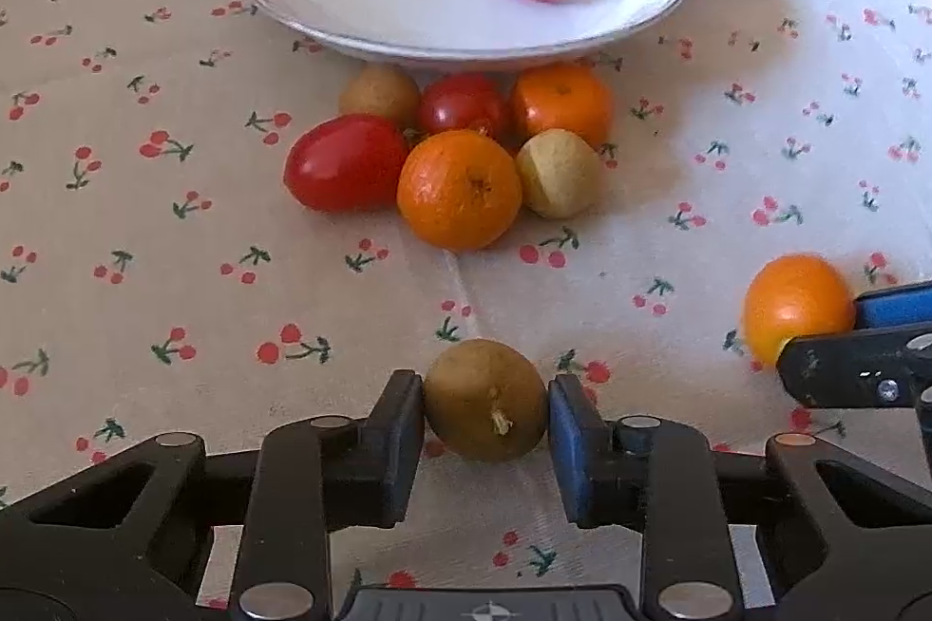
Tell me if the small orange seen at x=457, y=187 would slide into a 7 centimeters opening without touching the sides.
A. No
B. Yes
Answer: B
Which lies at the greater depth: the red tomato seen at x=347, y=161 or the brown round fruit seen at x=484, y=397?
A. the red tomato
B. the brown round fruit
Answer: A
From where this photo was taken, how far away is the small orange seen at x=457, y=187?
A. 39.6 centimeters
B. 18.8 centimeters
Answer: B
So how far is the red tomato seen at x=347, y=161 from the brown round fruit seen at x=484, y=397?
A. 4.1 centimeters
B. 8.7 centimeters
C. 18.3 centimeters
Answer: B
